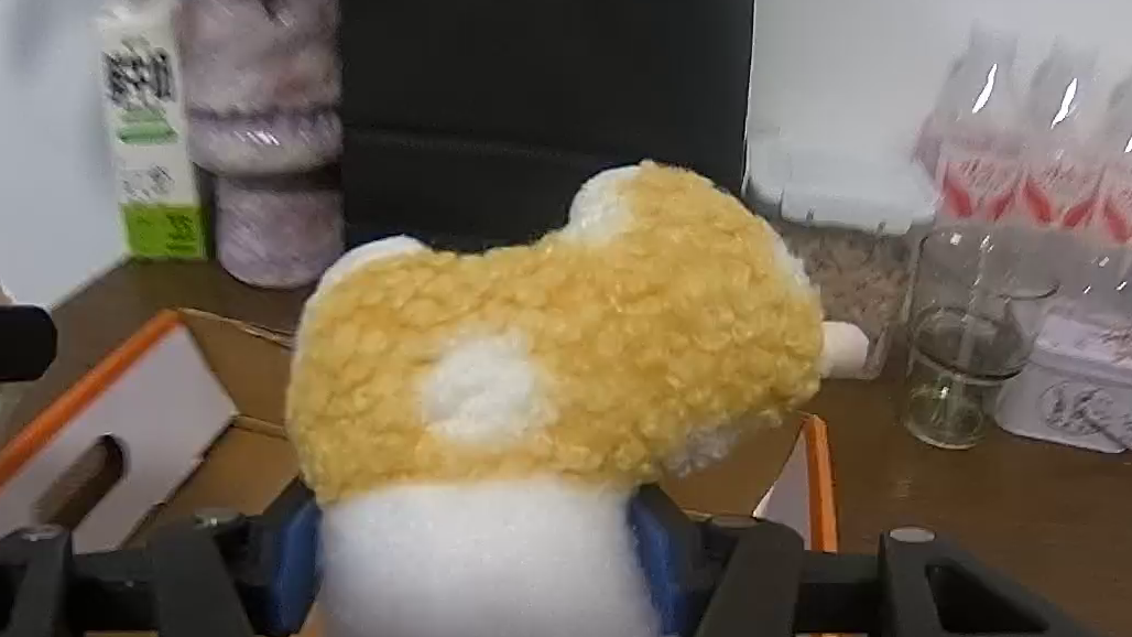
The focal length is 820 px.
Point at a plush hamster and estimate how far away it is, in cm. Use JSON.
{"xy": [483, 409], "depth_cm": 11.1}
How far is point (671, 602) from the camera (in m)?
0.094
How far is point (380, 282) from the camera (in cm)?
12.3
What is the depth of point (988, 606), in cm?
7.1
